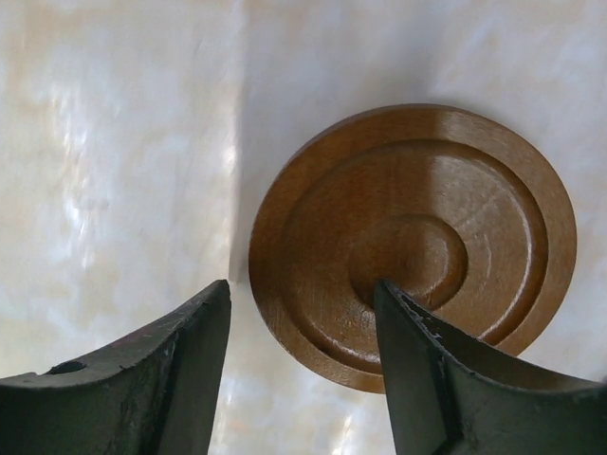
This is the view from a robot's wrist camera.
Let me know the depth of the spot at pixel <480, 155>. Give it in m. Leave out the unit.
0.129
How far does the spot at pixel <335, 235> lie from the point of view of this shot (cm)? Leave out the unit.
14.2
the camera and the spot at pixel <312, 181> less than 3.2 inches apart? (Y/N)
N
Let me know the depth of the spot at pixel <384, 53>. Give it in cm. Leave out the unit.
12.3
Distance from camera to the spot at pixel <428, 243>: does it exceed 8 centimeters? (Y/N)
Y
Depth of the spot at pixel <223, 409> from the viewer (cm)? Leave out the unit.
18.5
